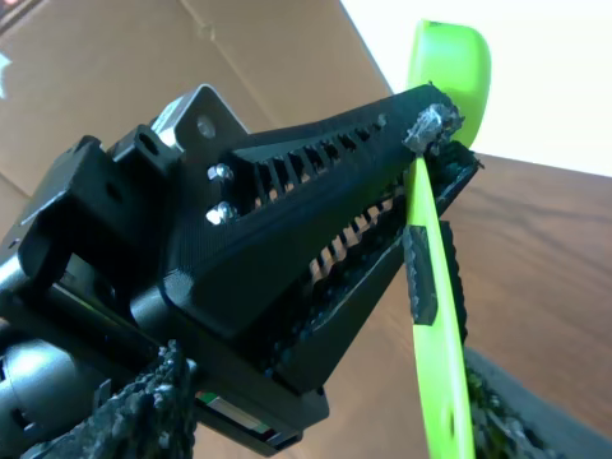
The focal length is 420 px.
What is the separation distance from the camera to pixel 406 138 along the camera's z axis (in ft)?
0.327

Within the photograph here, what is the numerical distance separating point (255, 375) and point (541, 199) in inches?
23.21

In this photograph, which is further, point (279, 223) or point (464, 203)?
point (464, 203)

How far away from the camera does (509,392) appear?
0.225ft

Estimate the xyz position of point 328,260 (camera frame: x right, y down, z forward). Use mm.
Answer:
(6, 9, 114)

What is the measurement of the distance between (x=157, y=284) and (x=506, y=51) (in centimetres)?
58.1

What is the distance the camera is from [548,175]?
0.599m

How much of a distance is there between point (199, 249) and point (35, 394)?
0.206 ft

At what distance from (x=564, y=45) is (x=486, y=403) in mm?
521

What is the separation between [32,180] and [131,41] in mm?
265

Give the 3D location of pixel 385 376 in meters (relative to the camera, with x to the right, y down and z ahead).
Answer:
(0.100, 0.185, 0.524)

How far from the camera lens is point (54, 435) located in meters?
0.106

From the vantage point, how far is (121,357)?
90 millimetres

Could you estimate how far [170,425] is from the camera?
2.91 inches

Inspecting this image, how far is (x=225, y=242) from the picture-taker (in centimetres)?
8.6

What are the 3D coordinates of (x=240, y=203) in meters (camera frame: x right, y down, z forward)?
(-0.018, -0.007, 0.113)

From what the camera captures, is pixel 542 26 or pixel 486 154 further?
pixel 486 154

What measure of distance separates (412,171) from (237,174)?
5.0 cm

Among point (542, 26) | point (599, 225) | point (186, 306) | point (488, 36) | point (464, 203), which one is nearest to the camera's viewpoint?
point (186, 306)

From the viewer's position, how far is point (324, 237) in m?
0.095

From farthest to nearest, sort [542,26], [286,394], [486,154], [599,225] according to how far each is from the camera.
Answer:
[486,154]
[599,225]
[542,26]
[286,394]

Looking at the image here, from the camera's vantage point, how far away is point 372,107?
0.367 ft

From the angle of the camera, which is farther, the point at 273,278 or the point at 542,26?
the point at 542,26
